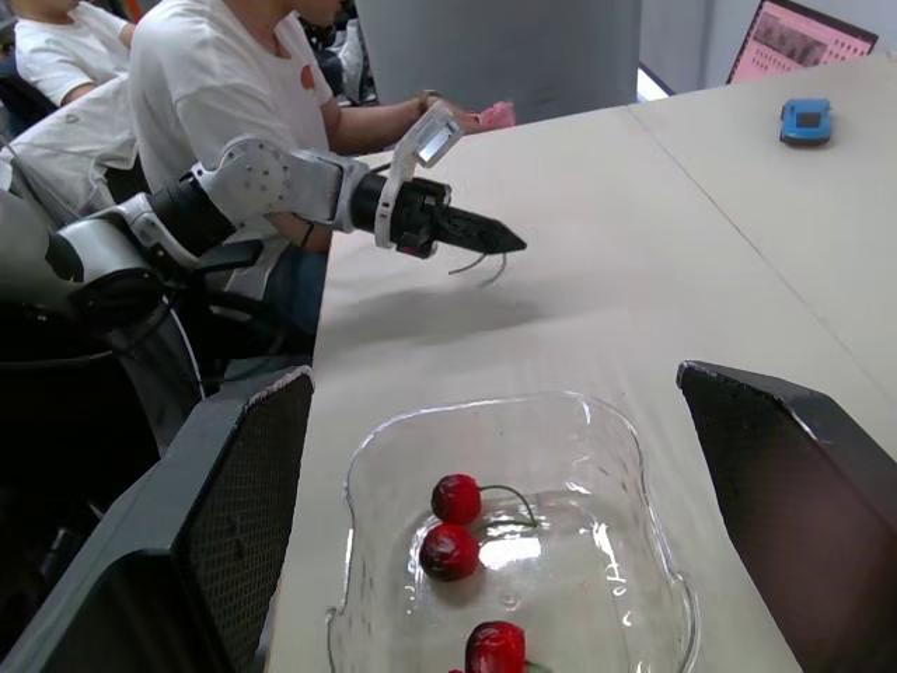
What's the grasp width for the red cherry located at column 450, row 550? Use mm. Use a full sentence. -> The red cherry located at column 450, row 550 is approximately 33 millimetres in width.
